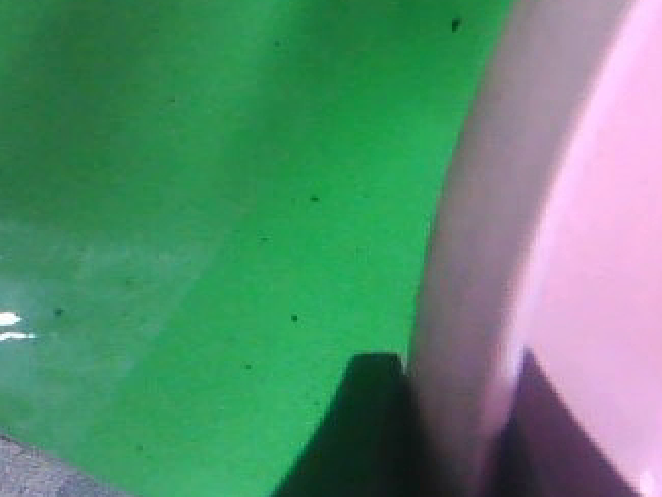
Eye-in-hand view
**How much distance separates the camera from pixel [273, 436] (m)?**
0.25 meters

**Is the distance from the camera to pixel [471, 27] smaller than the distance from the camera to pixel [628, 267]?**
Nope

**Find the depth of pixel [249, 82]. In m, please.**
0.22 meters

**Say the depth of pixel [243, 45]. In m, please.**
0.21 meters

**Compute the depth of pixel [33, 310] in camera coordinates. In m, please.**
0.21 meters

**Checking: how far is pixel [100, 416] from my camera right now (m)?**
0.23 meters

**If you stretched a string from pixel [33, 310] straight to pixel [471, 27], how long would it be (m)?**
0.12 meters

